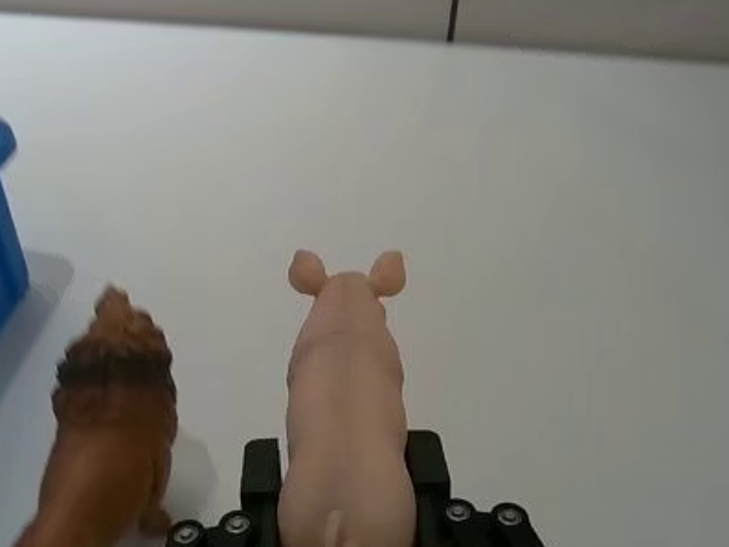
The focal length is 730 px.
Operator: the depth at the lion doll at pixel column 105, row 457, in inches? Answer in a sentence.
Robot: Looking through the camera, the lion doll at pixel column 105, row 457 is about 7.2 inches away.
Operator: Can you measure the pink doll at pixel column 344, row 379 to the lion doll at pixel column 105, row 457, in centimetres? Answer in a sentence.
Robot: The segment joining the pink doll at pixel column 344, row 379 and the lion doll at pixel column 105, row 457 has a length of 6.8 centimetres.
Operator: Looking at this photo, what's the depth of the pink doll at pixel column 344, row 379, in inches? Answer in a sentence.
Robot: The estimated depth of the pink doll at pixel column 344, row 379 from the camera is 6.5 inches.
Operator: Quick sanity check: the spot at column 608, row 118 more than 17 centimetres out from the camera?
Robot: Yes
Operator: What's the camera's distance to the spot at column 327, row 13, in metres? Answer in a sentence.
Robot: The camera is separated from the spot at column 327, row 13 by 0.496 metres.
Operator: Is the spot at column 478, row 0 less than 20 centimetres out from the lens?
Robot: No
